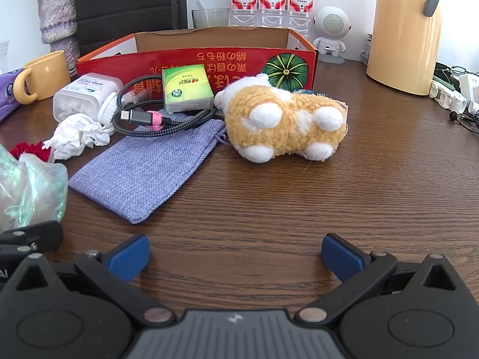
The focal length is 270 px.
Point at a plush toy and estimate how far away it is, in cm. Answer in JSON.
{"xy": [270, 121], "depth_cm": 18.9}
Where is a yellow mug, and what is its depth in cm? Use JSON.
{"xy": [44, 75], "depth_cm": 36.9}
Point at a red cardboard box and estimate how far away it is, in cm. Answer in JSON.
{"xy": [232, 52], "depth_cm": 28.9}
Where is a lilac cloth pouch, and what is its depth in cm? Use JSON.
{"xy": [139, 173], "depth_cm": 20.3}
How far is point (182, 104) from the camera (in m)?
0.26
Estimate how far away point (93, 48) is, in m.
0.51
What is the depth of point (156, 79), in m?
0.31
